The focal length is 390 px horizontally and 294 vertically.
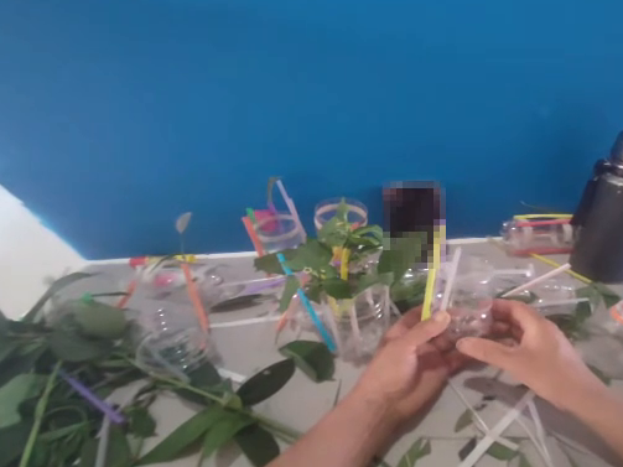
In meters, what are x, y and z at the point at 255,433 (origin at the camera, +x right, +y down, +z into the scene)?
(-0.041, 0.232, 0.393)

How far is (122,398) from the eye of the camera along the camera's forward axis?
0.475 m

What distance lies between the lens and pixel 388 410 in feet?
1.141

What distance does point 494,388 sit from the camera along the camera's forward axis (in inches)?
14.78

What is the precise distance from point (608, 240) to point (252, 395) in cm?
45.7

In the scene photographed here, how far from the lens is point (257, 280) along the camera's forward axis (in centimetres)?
59.0

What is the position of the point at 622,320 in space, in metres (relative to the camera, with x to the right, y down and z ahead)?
(0.287, 0.114, 0.312)

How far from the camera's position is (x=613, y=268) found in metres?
0.439

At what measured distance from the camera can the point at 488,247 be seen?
0.569 metres

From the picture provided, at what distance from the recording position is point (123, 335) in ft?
1.601

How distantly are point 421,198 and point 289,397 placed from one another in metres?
0.348

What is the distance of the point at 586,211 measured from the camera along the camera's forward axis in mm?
415

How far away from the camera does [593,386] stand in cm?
28.6

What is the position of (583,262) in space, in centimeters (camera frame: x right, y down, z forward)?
(36.9, 5.8, 46.6)
